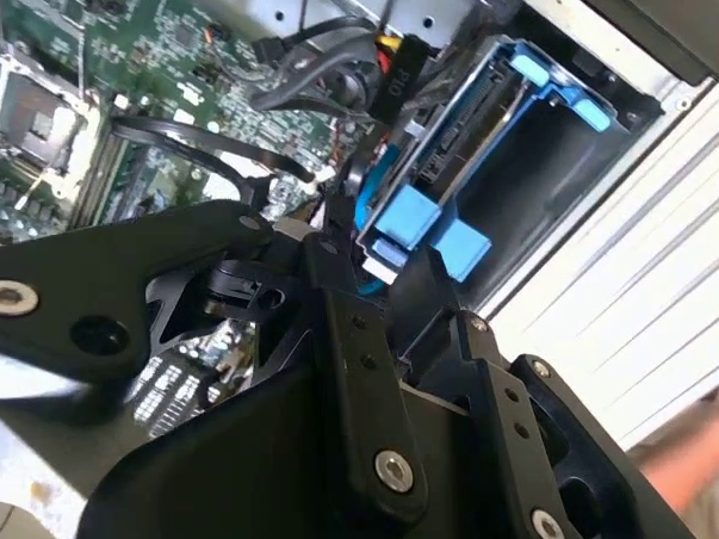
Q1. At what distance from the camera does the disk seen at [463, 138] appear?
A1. 20.9 centimeters

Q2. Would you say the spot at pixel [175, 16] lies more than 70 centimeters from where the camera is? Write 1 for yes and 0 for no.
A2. 0

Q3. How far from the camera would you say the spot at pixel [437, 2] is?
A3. 23.0 centimeters

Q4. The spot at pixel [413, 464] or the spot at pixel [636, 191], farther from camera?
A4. the spot at pixel [636, 191]

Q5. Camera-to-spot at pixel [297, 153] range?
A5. 35.2 centimeters

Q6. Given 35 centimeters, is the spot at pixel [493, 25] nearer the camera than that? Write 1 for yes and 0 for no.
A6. 1

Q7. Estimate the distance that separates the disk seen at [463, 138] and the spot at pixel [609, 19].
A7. 6.9 centimeters

